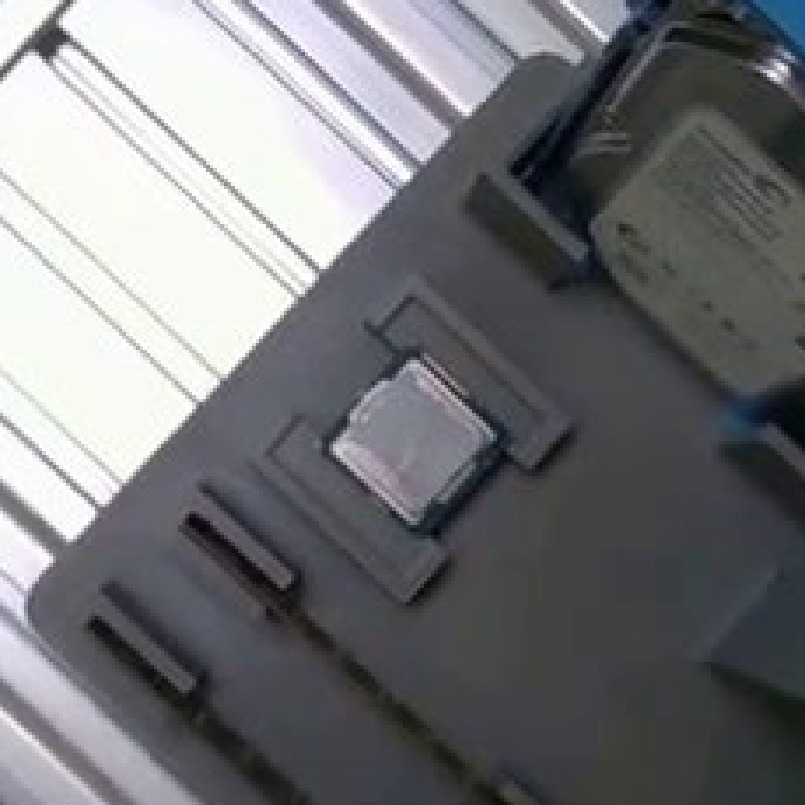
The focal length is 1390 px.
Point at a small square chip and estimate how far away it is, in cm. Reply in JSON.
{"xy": [411, 449], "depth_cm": 35.4}
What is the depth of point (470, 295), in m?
0.363
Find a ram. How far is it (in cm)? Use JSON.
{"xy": [365, 705], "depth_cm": 36.7}
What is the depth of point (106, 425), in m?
0.373
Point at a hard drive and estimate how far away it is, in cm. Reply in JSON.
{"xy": [771, 232], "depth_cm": 26.7}
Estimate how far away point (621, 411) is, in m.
0.365
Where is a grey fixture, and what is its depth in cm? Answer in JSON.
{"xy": [670, 600], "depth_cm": 36.7}
